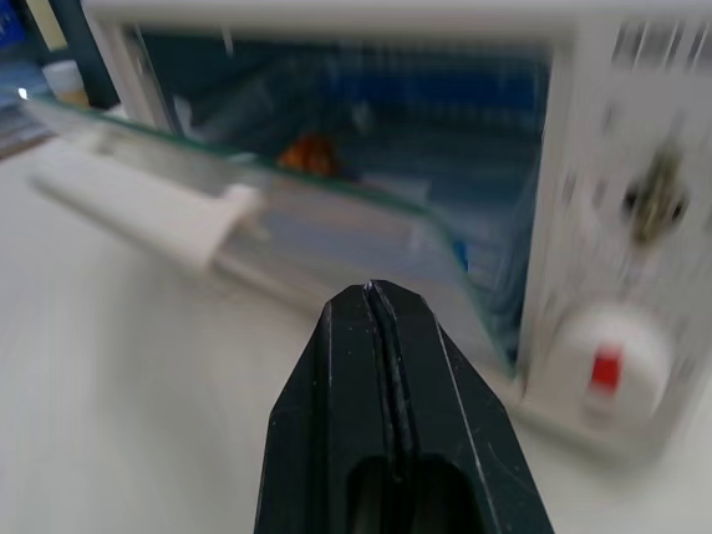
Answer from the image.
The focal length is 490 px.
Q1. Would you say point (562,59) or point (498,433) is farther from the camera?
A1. The more distant is point (562,59).

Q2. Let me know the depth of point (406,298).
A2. 8.2 centimeters or so.

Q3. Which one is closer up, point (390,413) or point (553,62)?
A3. Point (390,413).

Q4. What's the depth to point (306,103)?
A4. It's about 38.8 centimeters away.

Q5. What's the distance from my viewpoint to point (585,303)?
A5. It's roughly 16.6 centimeters from the lens.

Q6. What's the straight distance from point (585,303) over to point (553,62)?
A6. Just about 7.9 centimeters.

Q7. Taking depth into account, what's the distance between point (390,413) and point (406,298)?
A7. Just about 2.3 centimeters.

